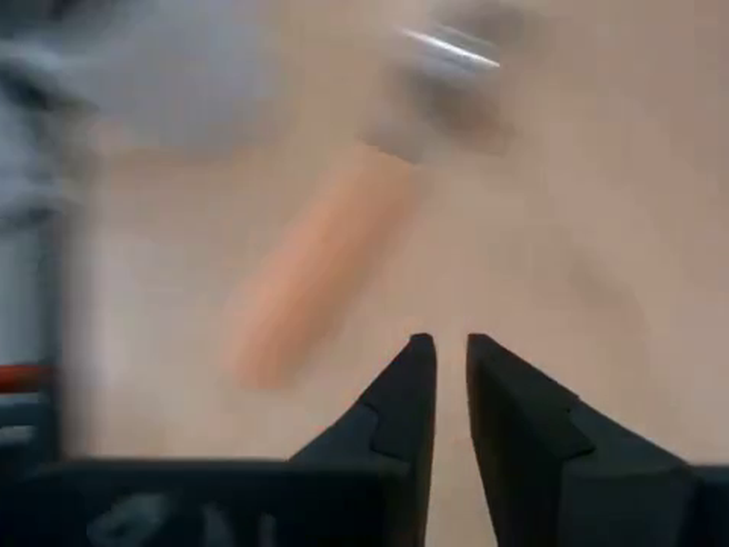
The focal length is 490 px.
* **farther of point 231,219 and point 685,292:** point 231,219
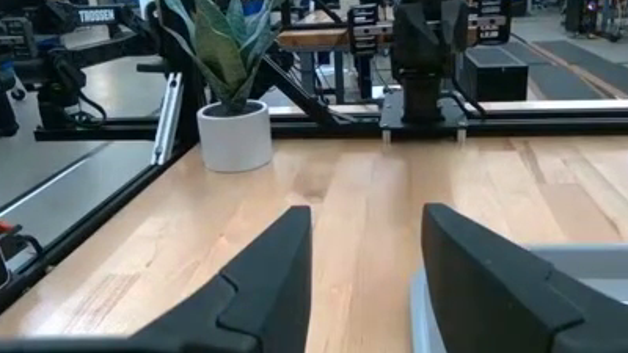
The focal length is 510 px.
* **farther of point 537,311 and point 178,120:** point 178,120
